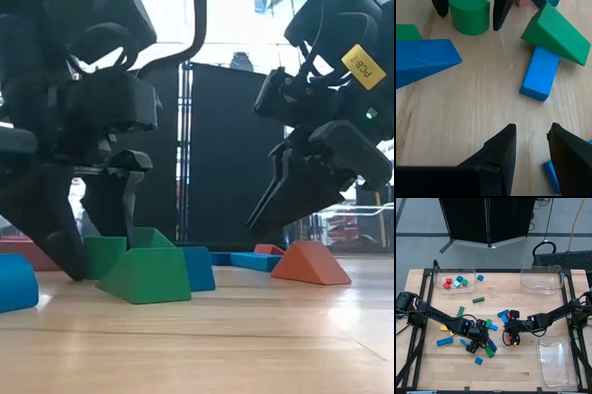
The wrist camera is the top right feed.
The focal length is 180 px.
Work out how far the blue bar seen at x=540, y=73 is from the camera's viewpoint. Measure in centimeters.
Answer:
Estimated at 15.3 cm.
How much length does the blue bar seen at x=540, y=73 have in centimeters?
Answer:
Maybe 4.6 cm.
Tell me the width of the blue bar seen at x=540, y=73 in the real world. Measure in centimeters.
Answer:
Somewhere near 2.4 cm.
